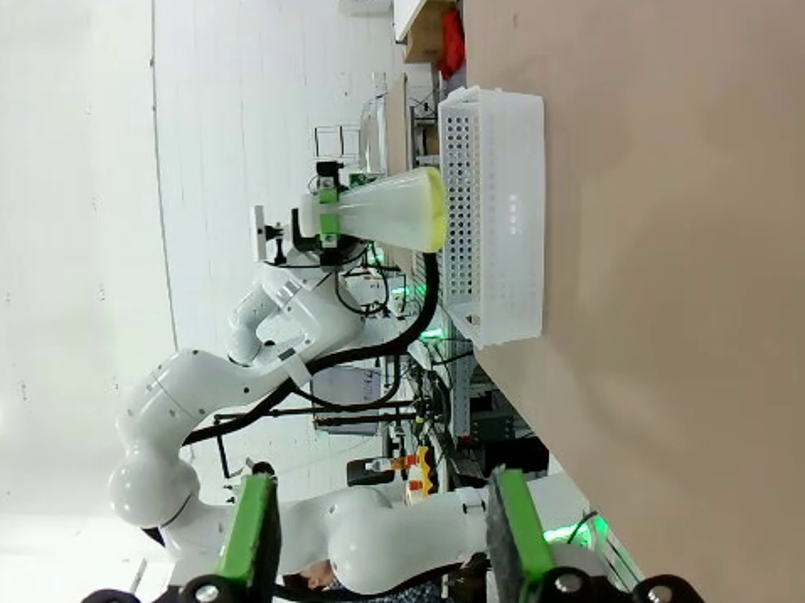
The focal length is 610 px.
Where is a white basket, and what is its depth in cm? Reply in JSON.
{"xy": [489, 127], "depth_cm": 60.0}
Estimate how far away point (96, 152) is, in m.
3.841
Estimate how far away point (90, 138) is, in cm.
380.7
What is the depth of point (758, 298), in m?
0.299
